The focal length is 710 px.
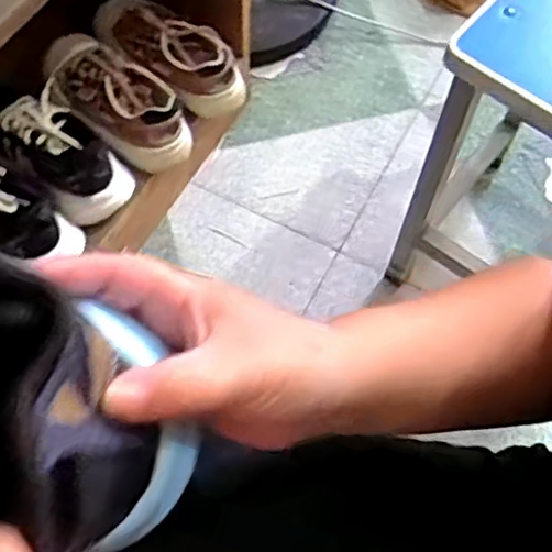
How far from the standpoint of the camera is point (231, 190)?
1.032m

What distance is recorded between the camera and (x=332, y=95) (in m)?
1.125

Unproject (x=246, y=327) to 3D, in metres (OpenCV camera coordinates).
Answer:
(-0.012, 0.021, 0.291)

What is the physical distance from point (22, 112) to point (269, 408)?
2.228 ft

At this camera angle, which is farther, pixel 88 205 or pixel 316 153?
pixel 316 153

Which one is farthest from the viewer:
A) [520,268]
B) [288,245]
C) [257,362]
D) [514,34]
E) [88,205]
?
[288,245]

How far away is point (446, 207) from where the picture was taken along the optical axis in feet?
3.249

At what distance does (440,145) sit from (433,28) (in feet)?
1.687

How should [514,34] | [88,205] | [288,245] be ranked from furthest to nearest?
[288,245] → [88,205] → [514,34]

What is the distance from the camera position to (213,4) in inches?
37.38

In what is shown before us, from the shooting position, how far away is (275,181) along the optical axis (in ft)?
3.414

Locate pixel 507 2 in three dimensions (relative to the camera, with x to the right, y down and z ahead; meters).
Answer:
(0.202, -0.239, 0.603)

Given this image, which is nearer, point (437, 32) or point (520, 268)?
point (520, 268)

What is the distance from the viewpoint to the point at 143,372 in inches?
9.97

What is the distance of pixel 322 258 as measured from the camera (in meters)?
0.980

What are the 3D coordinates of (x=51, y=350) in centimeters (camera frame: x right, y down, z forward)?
(-7.1, 2.3, 22.8)

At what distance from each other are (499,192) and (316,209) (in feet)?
0.922

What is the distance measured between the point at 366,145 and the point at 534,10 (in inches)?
17.78

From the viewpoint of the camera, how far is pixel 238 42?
1.029m

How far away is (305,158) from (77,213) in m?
0.357

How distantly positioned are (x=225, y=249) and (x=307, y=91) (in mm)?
326

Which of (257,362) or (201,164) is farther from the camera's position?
(201,164)

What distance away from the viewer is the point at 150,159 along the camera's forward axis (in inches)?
35.30
